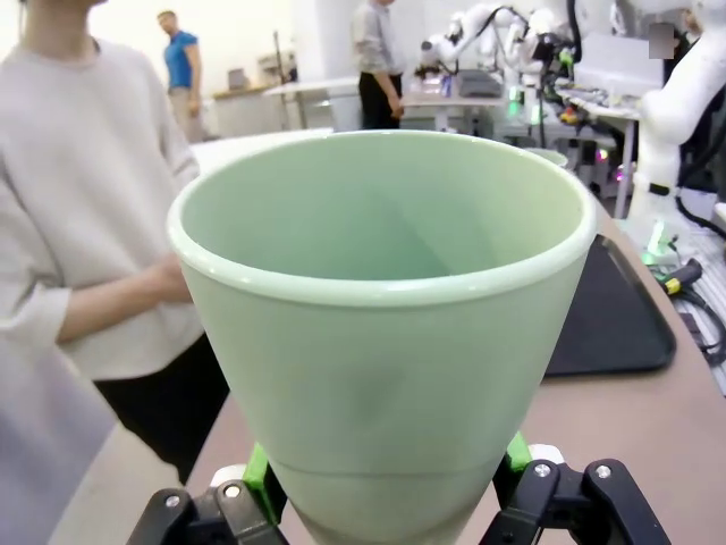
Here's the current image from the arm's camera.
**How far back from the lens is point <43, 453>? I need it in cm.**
Depth: 112.0 cm.

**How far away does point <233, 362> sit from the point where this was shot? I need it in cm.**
7.0 cm.

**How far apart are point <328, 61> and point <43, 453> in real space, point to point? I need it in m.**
Close to 3.848 m.

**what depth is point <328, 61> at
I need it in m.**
Around 3.644 m.

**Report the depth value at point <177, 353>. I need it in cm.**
The depth is 59.5 cm.

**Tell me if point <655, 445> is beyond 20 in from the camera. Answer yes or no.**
No.

